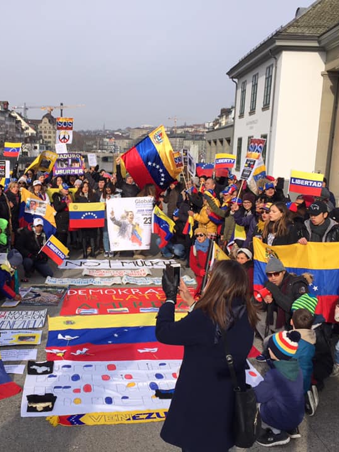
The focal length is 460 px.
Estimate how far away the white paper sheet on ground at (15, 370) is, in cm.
537.5
